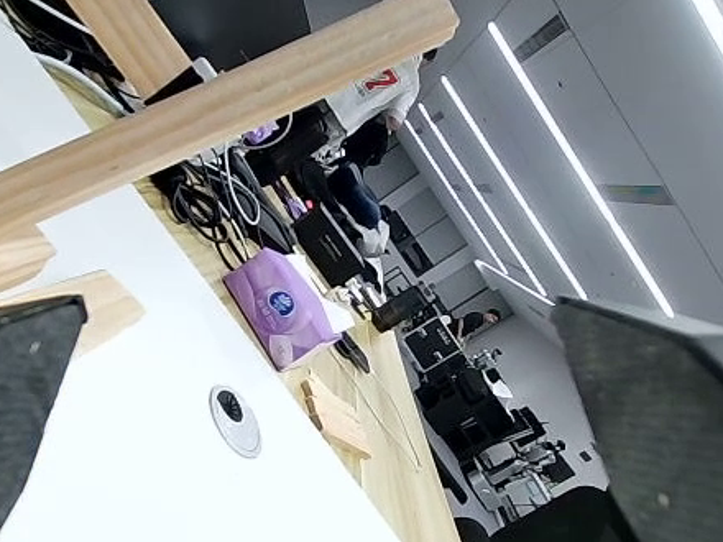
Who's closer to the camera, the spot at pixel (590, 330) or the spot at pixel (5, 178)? The spot at pixel (590, 330).
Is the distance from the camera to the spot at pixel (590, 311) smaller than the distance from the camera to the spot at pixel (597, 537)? Yes.
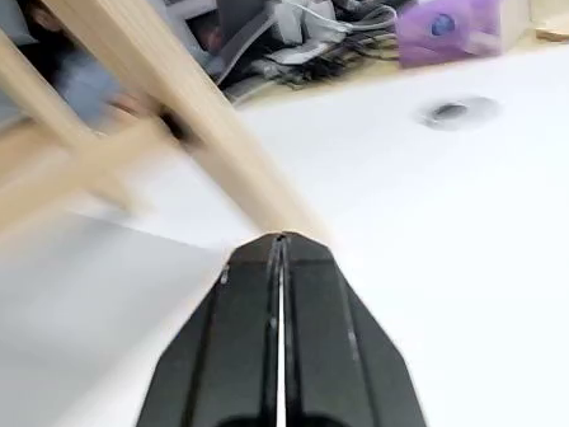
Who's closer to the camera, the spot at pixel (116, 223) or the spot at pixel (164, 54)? The spot at pixel (164, 54).
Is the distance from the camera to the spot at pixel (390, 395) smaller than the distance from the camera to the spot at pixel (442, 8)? Yes.
